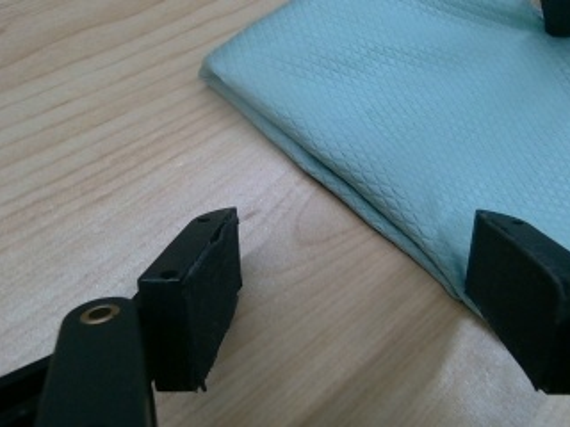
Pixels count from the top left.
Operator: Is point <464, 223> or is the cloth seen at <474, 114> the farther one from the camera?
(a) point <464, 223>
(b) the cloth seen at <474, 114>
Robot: b
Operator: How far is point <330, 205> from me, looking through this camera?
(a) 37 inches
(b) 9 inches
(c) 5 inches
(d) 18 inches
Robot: c
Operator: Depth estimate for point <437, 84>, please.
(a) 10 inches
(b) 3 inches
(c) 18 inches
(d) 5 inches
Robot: d
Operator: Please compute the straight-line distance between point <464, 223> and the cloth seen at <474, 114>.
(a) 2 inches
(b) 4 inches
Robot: a
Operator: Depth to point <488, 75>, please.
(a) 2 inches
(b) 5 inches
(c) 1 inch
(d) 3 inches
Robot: b
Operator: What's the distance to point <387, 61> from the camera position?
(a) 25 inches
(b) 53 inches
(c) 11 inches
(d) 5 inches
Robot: d
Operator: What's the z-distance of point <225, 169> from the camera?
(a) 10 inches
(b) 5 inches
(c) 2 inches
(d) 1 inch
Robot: b
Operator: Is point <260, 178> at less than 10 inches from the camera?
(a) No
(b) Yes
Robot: b
